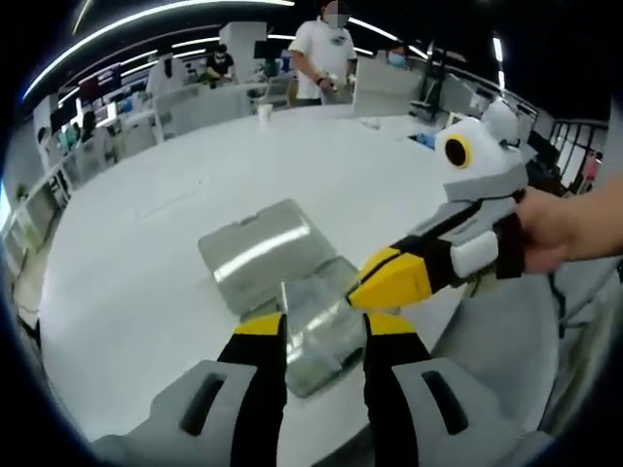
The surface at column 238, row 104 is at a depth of 38 in.
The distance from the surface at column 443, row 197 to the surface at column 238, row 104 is 44 in.
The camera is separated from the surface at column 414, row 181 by 22 in.
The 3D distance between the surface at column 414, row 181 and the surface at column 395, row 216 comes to 8 in.
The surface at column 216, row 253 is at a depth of 10 in.
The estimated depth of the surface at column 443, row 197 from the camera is 21 in.
